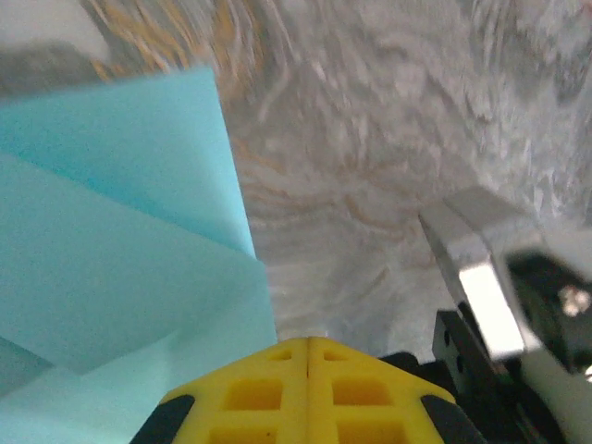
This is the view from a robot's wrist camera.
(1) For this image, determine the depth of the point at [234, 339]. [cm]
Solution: 12.1 cm.
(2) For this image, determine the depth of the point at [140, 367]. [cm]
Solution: 10.0 cm.
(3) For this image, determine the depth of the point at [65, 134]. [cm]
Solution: 7.7 cm.
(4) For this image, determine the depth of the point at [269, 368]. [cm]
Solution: 7.3 cm.
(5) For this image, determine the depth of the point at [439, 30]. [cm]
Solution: 16.5 cm.
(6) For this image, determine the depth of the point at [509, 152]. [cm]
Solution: 25.3 cm.
